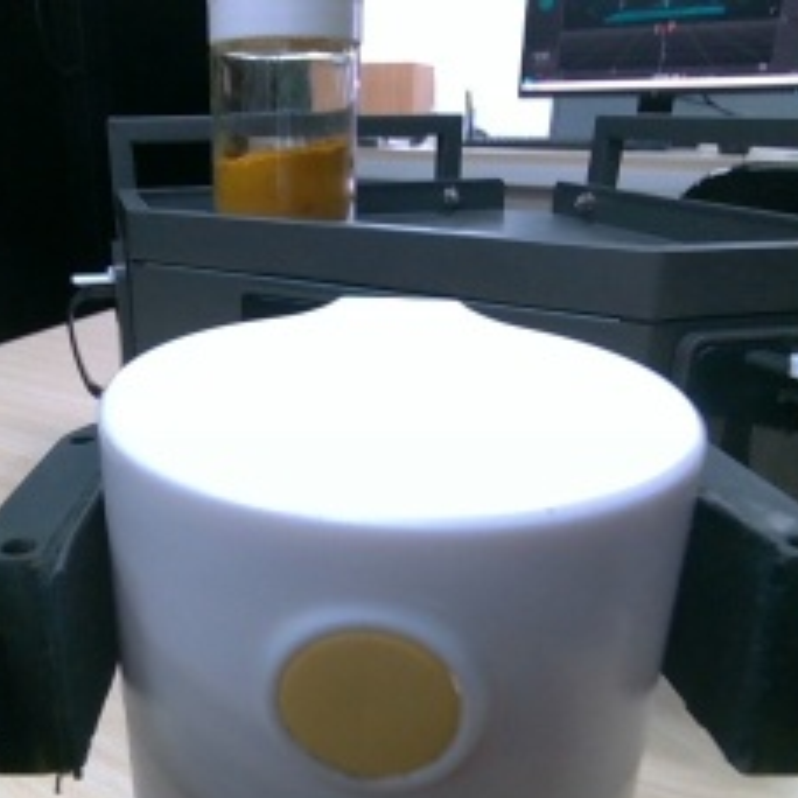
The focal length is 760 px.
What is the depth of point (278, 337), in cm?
9.1
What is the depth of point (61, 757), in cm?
7.5
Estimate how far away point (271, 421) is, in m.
0.071
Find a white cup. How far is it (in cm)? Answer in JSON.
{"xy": [400, 470], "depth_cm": 6.3}
